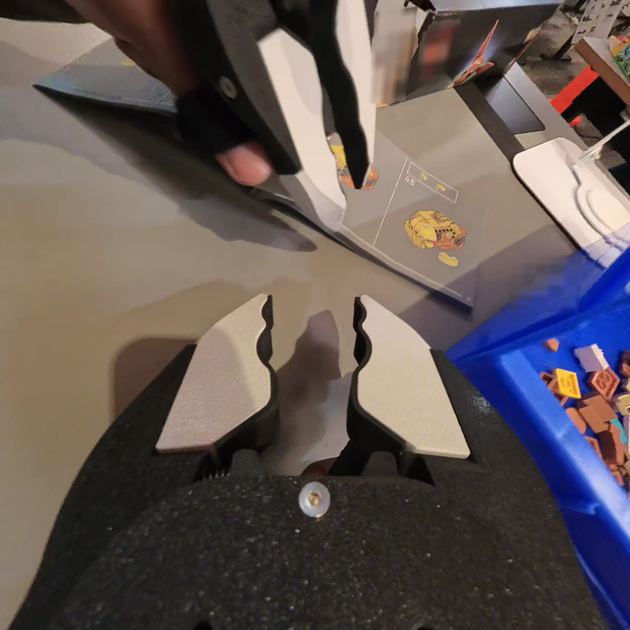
- lens-to-point (214, 129) distance (centimeters): 10.7
- point (21, 264) camera distance (centimeters): 13.9
- estimated depth of point (424, 227) (centimeters): 23.0
- Euclidean distance point (411, 211) to point (214, 129) (centimeters): 17.7
- distance camera to point (358, 354) (centimeters): 10.8
